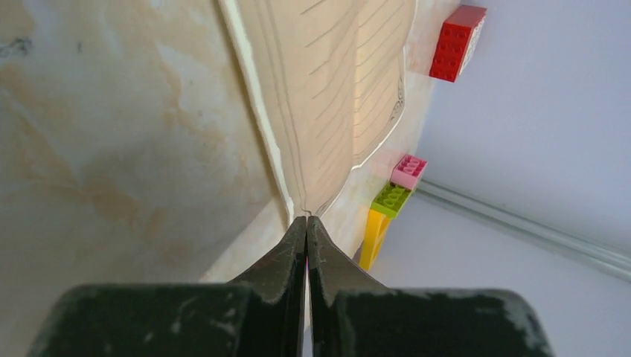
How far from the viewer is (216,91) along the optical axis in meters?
0.103

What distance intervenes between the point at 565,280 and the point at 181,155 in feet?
1.874

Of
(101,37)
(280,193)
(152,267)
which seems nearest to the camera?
(101,37)

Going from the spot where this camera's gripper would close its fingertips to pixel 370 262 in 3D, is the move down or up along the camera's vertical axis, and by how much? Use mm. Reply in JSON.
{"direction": "down", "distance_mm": 95}

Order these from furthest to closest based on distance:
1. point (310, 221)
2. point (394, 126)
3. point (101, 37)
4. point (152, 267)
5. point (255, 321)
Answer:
1. point (394, 126)
2. point (310, 221)
3. point (152, 267)
4. point (101, 37)
5. point (255, 321)

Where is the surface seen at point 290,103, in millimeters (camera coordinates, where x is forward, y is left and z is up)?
(135, 11, 32)

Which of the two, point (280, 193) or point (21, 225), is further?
point (280, 193)

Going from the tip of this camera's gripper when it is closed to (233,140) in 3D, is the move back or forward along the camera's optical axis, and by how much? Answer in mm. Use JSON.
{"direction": "back", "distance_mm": 30}

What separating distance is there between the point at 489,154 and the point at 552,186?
10.3cm

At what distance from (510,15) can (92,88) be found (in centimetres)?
48.7

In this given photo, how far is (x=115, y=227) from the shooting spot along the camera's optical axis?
0.292ft

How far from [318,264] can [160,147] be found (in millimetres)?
56

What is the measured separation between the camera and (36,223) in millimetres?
71

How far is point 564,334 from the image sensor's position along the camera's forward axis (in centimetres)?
40.7

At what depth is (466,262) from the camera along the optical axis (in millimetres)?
483

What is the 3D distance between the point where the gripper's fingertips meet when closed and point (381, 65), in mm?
135

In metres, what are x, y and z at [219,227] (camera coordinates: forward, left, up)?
(0.132, 0.039, -0.019)

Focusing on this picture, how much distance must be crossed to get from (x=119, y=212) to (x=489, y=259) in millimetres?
523

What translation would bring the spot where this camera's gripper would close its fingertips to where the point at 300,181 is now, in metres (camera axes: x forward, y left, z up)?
(0.024, 0.004, 0.020)

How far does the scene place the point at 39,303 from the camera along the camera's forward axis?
0.255 feet

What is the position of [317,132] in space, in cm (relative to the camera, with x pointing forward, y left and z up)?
(16.9, -0.1, 2.5)

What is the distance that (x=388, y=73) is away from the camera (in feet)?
0.809

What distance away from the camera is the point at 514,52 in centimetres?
42.5

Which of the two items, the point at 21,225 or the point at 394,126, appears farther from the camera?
the point at 394,126

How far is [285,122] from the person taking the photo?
13.8 cm

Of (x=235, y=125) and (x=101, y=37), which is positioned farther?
(x=235, y=125)
